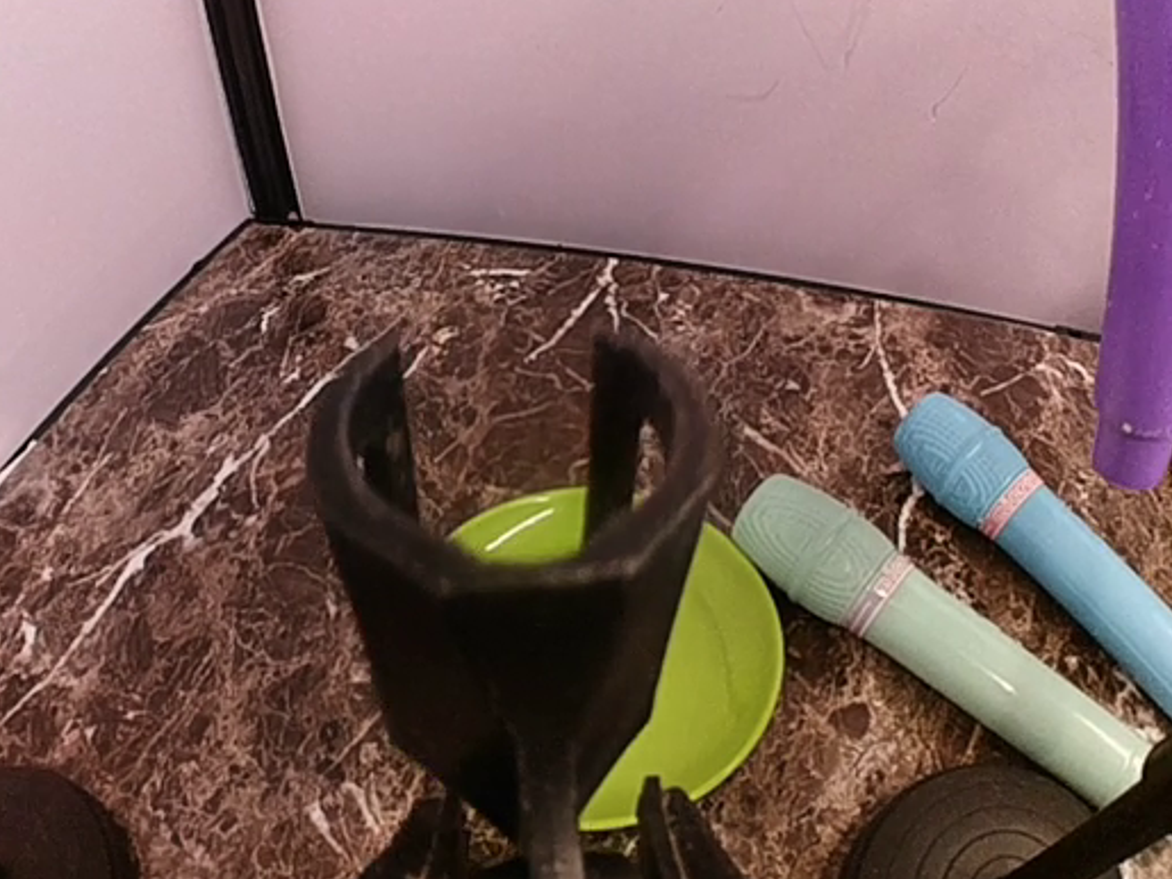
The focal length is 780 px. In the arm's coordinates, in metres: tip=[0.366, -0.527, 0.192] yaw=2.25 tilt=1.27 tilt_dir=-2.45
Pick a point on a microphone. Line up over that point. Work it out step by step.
Microphone: at (813, 545)
Going straight down, the gripper lands at: (552, 824)
Error right in the picture ≈ 0.097 m
Error up in the picture ≈ 0.147 m
Picture right, in the arm's axes = (cos(yaw), sin(yaw)) = (cos(2.25), sin(2.25)) = (-0.628, 0.778)
Picture up, in the arm's axes = (-sin(yaw), cos(yaw)) = (-0.778, -0.628)
Move = error right * picture right + error up * picture up = 0.097 * (-0.628, 0.778) + 0.147 * (-0.778, -0.628) = (-0.175, -0.017) m
New position = tip + move = (0.366, -0.527) + (-0.175, -0.017) = (0.191, -0.544) m
Length of the move = sqrt((-0.175)^2 + (-0.017)^2) = 0.176 m
Already lined up (within 0.02 m)? 0.176 >= 0.02, so no
